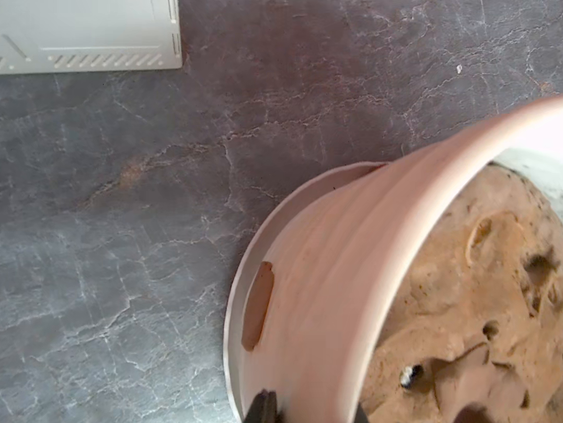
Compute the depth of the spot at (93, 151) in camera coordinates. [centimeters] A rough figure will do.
I'd estimate 23 cm.

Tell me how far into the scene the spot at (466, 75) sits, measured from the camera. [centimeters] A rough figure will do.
That's 29 cm.

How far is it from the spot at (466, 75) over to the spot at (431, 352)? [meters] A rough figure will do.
Looks like 0.25 m.

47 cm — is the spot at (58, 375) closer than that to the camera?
yes

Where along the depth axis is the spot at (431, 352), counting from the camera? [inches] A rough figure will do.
Its depth is about 5 in.

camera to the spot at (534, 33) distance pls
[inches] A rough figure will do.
About 12 in from the camera.

